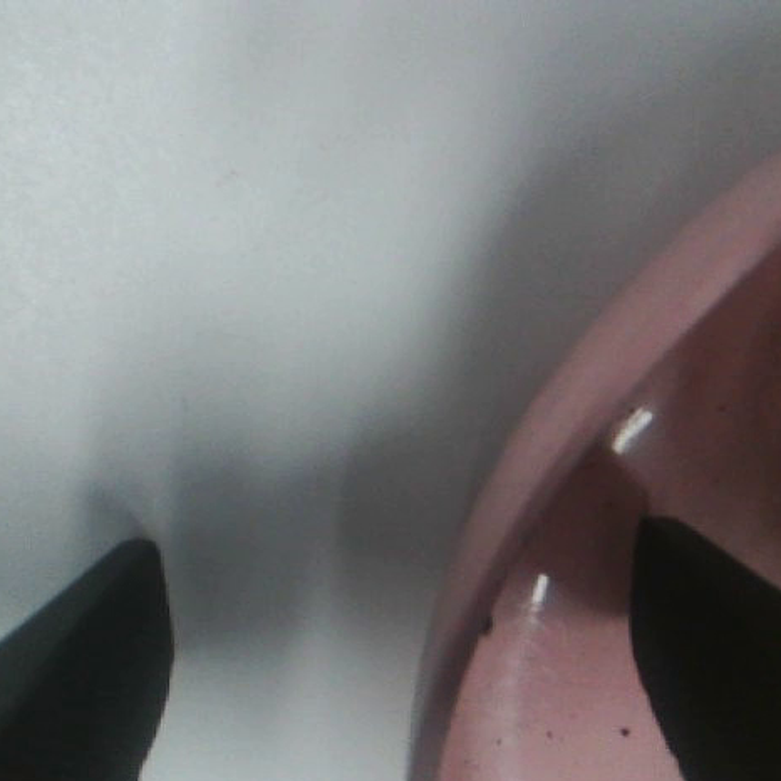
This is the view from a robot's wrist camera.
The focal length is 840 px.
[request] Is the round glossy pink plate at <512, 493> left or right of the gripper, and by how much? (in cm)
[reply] right: 1.7 cm
